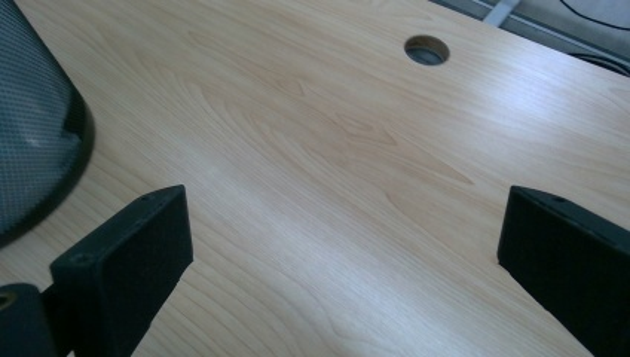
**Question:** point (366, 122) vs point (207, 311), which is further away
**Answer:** Point (366, 122)

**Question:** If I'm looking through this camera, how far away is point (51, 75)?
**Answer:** ~0.246m

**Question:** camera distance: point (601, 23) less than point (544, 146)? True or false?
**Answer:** False

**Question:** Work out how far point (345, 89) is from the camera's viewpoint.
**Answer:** ~0.319m

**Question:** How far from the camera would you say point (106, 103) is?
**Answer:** ~0.302m

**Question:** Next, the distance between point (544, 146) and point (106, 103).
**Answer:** ~0.408m

